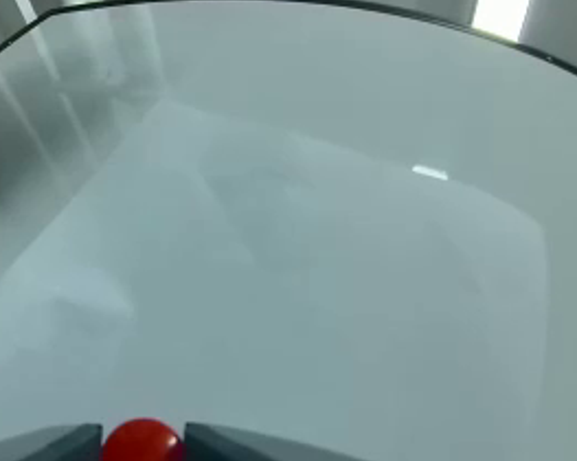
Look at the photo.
Query: How much distance lies between point 431,233 and point 275,350, point to point? Give it in centimeters. Roughly is fine. Format: JSON
Result: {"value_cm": 9}
Query: Could you estimate how far point 172,135 is from the camera? Give it in centimeters. Roughly is fine. Format: JSON
Result: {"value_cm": 18}
Query: which one closer to camera, point 290,198 or point 275,350? Format: JSON
Result: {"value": "point 275,350"}
Query: Give the depth of point 317,66 relative to the camera. Give it in centimeters. Roughly is fine. Format: JSON
Result: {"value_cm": 23}
Query: From where this photo was taken, how far away is point 431,233? Give it in centimeters. Roughly is fine. Format: JSON
Result: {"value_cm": 15}
Query: Judge whether point 325,415 lies more than 20 cm away from the camera. Format: JSON
Result: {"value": false}
Query: What depth would a depth sensor at the camera report for point 400,178? Give it in centimeters. Roughly is fine. Format: JSON
Result: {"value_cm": 17}
